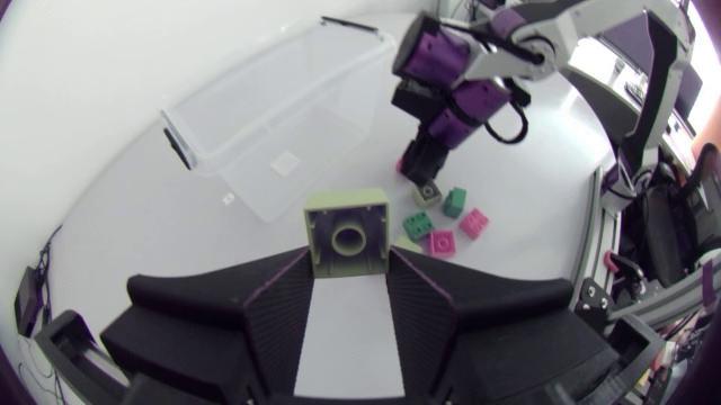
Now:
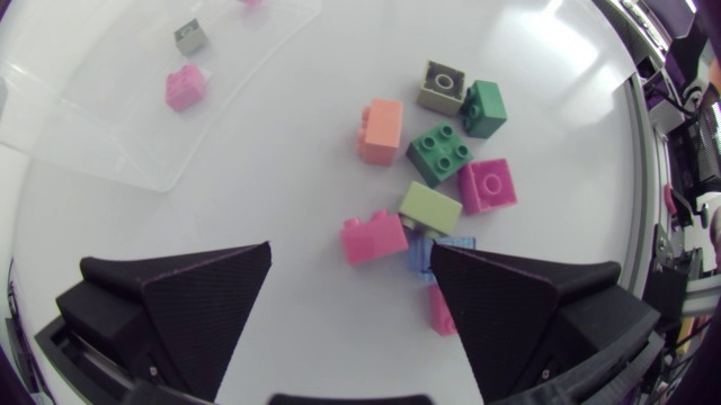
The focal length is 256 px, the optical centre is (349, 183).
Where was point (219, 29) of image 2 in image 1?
[304, 131]
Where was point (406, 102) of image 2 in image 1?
[407, 199]
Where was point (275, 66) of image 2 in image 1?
[340, 168]
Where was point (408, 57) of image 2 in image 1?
hidden
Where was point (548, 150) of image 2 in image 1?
[490, 229]
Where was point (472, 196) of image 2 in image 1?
[430, 247]
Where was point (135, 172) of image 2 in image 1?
[244, 207]
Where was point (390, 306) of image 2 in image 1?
[383, 297]
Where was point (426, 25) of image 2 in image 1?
hidden
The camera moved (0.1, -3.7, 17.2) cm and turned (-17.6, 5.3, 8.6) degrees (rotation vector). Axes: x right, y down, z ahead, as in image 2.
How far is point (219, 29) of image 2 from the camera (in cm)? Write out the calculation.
Same point in image 1: (304, 131)
Lens distortion: too large to triangulate
Depth: about 21.4 cm
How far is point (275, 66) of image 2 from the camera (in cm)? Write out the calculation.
Same point in image 1: (340, 168)
Lens distortion: too large to triangulate
Depth: about 19.4 cm
